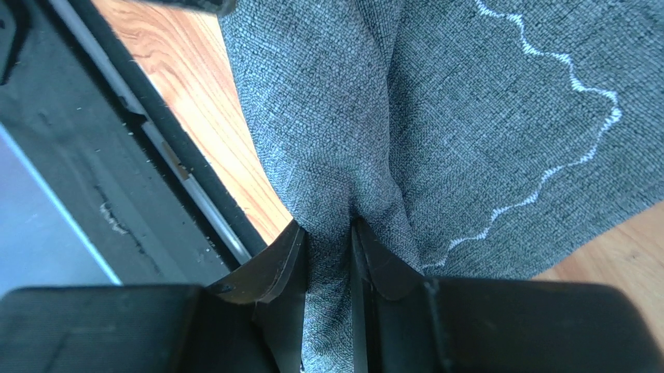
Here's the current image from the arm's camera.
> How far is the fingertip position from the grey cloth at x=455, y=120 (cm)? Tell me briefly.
The grey cloth at x=455, y=120 lies roughly 6.8 cm from the fingertips.
